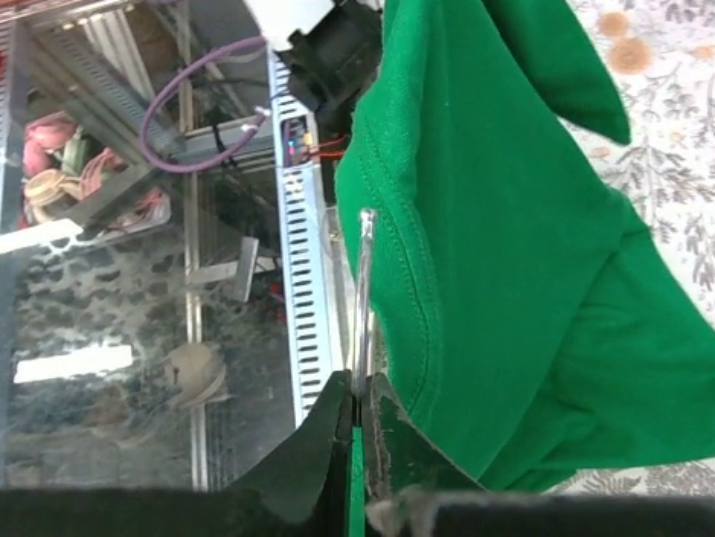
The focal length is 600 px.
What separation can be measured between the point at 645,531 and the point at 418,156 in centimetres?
19.8

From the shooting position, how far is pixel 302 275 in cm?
59.2

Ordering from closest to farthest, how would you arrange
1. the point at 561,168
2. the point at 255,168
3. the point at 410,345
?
the point at 410,345, the point at 561,168, the point at 255,168

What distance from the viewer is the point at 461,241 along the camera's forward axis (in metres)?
0.275

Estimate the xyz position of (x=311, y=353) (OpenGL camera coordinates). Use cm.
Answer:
(-4.3, -8.1, -56.4)

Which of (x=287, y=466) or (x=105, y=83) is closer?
(x=287, y=466)

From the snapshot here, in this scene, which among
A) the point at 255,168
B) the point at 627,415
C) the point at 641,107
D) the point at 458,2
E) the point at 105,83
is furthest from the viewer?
the point at 105,83

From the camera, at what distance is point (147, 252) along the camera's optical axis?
2.101ft

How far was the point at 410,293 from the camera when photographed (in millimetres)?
206

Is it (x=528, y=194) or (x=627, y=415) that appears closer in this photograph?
(x=528, y=194)

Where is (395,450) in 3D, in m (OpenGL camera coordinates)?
(0.006, -0.028, -0.090)

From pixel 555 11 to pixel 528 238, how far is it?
0.125m

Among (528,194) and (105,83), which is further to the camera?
(105,83)

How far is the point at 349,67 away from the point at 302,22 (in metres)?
0.053

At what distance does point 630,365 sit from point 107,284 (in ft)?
1.708

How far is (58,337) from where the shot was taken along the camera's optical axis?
2.073ft

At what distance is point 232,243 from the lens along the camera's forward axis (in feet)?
2.037

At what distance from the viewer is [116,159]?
69.2cm

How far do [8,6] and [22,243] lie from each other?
0.349m

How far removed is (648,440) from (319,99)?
387 millimetres

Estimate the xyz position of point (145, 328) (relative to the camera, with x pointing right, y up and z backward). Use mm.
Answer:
(-218, -62, -612)

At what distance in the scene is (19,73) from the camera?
0.773 meters

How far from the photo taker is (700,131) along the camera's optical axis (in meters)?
0.552
